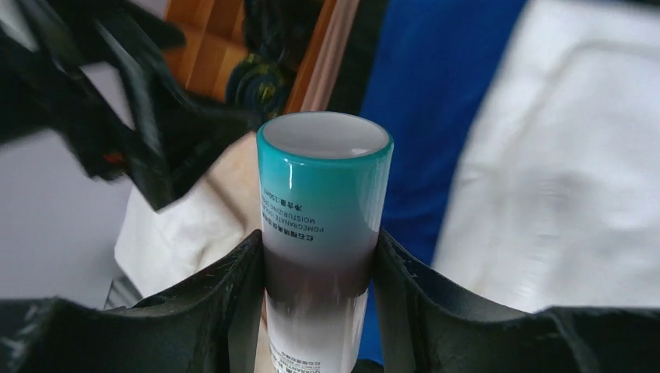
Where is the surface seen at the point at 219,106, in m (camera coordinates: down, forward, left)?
(-0.044, 0.181, 0.059)

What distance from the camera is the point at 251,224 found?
0.460 metres

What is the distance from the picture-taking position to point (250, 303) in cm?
10.0

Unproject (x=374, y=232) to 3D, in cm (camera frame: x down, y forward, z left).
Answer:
(1.5, 11.6, -1.5)

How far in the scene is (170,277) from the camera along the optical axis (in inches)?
18.85

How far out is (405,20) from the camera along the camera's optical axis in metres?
0.245

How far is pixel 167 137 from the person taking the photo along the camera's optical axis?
0.533 ft

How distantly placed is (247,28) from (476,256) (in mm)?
338

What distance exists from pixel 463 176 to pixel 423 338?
0.623 ft

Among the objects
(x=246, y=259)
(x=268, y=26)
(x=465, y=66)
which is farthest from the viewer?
(x=268, y=26)

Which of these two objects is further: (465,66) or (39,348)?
(465,66)

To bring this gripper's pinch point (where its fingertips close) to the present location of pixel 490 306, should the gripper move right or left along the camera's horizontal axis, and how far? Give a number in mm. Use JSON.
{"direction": "right", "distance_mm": 37}

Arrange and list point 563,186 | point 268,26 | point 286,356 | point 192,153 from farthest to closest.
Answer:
point 268,26, point 563,186, point 192,153, point 286,356

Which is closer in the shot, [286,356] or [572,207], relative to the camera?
[286,356]

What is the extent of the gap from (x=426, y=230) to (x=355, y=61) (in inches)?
6.23

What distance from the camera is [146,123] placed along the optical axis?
13.6cm

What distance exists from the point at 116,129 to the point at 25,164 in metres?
0.385

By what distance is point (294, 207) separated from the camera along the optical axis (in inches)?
3.94

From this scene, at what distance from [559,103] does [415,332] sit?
19.1cm

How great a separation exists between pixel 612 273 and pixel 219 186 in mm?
441

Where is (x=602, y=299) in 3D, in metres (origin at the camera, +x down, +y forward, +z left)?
(0.063, 0.189, -0.155)

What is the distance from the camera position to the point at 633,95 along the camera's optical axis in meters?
0.185

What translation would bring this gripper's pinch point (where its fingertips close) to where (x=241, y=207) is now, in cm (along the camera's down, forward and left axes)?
(0.6, 32.0, 11.9)

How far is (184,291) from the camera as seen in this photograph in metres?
0.079

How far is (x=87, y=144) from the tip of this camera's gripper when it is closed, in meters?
0.116

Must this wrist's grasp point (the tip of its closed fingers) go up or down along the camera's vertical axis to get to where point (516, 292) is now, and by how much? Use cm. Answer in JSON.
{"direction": "down", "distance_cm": 4.7}

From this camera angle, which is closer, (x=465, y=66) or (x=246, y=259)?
(x=246, y=259)
